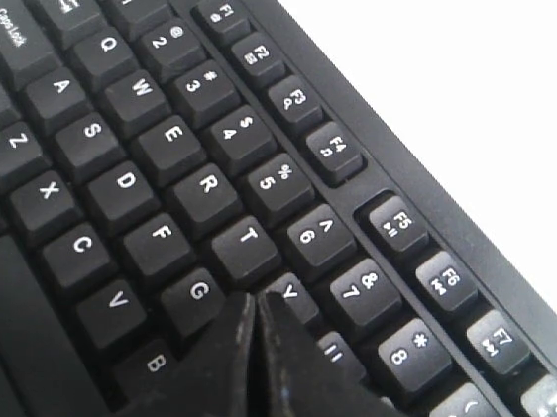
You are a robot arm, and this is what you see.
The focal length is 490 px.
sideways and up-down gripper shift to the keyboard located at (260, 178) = right by 0.2 centimetres; up by 3.6 centimetres
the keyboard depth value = 13.8 centimetres
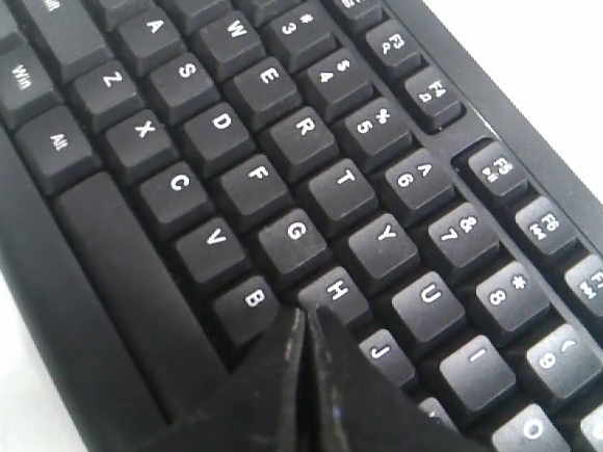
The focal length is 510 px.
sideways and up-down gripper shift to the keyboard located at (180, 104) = left by 3.4 centimetres; up by 5.6 centimetres
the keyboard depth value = 14.4 centimetres
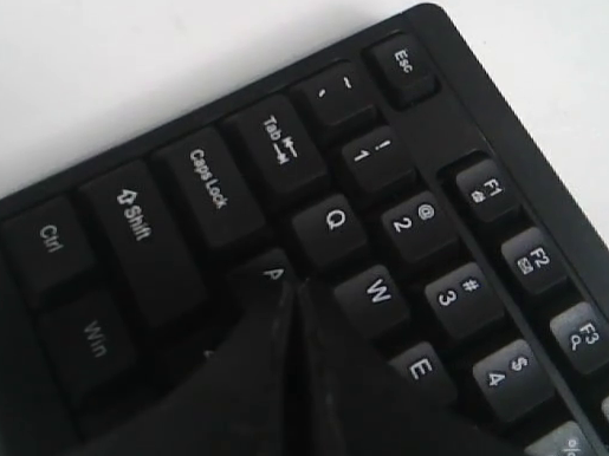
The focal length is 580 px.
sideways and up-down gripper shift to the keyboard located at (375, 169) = right by 2.0 centimetres; up by 2.9 centimetres
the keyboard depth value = 13.9 centimetres
